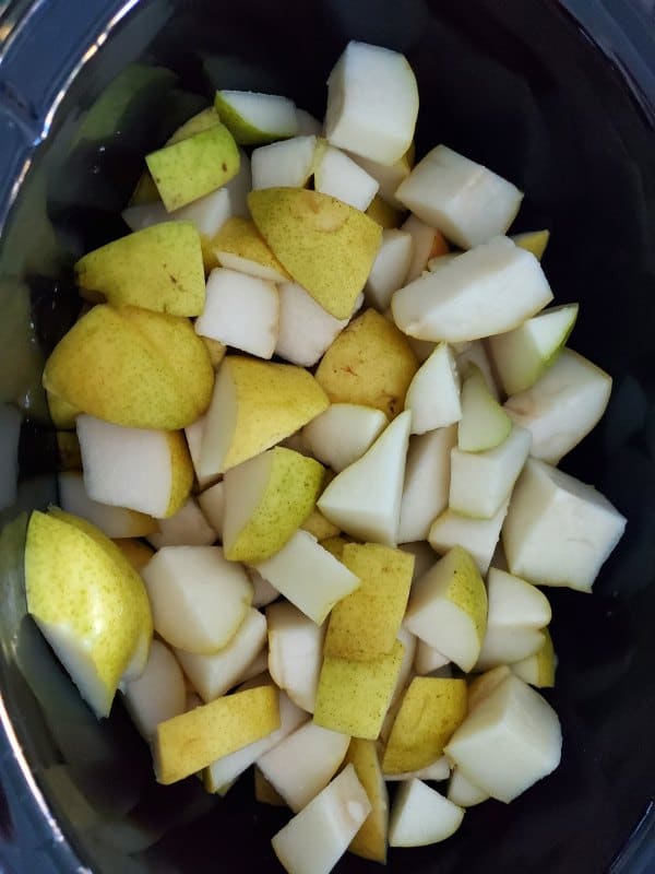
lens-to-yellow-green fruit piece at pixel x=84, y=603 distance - 40.8 centimeters.
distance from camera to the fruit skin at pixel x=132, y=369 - 42.4 centimeters.
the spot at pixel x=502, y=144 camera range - 45.8 centimeters.
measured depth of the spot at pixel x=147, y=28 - 40.7 centimeters.
